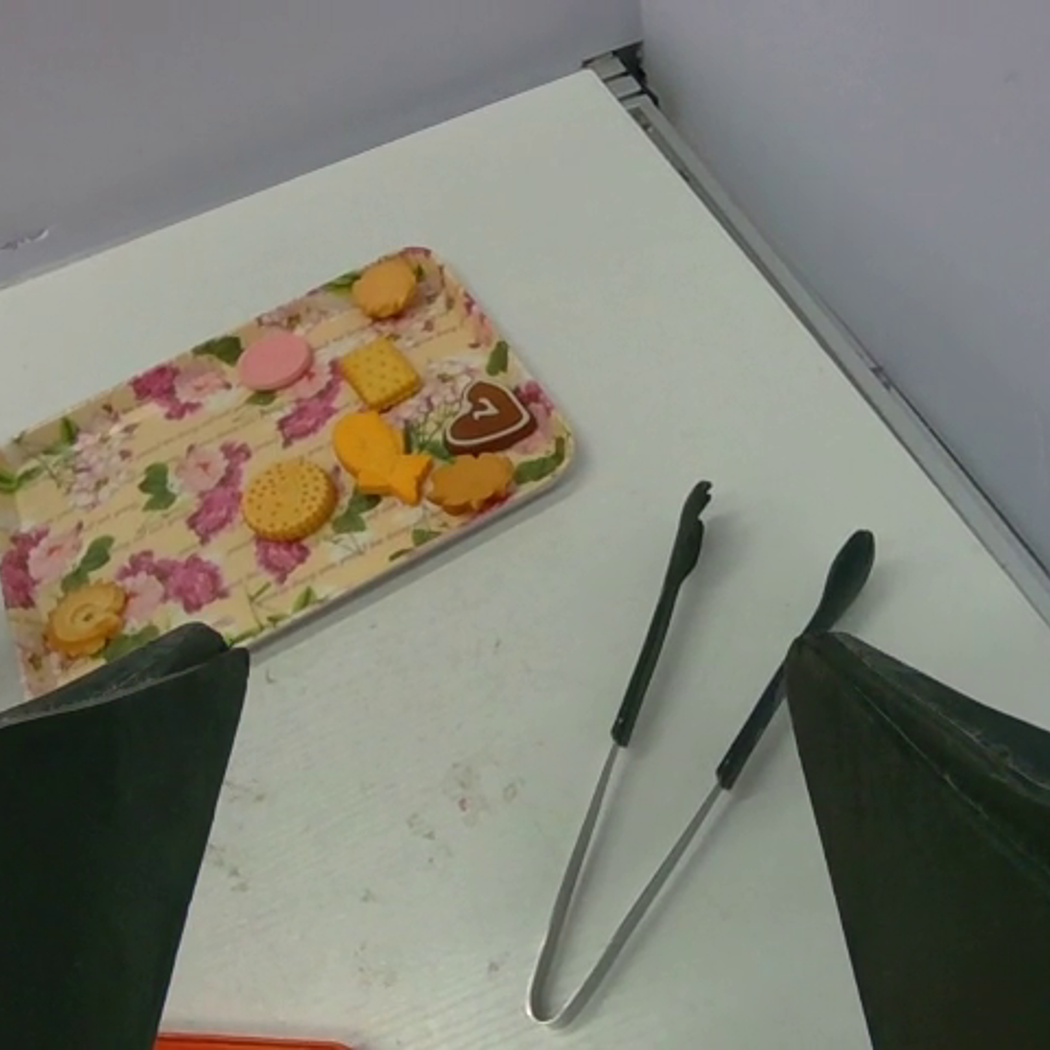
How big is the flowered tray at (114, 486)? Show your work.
Physical span: about 30.1 cm
Edges: (6, 606), (512, 352)
Span in the image = sqrt((512 - 6)^2 + (606 - 352)^2) = 566 px
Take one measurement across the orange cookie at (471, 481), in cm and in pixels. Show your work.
Physical span: about 4.3 cm
Edges: (434, 502), (509, 461)
Span in the image = sqrt((509 - 434)^2 + (502 - 461)^2) = 85 px
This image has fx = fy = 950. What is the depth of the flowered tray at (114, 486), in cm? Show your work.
Depth = focal length * physical span / span in the image = 950 * 30.1 / 566 = 50.5 cm
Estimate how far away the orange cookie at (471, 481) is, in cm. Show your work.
Depth = focal length * physical span / span in the image = 950 * 4.3 / 85 = 48.1 cm
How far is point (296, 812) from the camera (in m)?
0.41
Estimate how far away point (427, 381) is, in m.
0.54
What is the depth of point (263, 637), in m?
0.45
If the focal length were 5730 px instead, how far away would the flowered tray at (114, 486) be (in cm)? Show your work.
Depth = focal length * physical span / span in the image = 5730 * 30.1 / 566 = 304.7 cm
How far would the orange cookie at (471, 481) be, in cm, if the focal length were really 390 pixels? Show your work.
Depth = focal length * physical span / span in the image = 390 * 4.3 / 85 = 19.7 cm
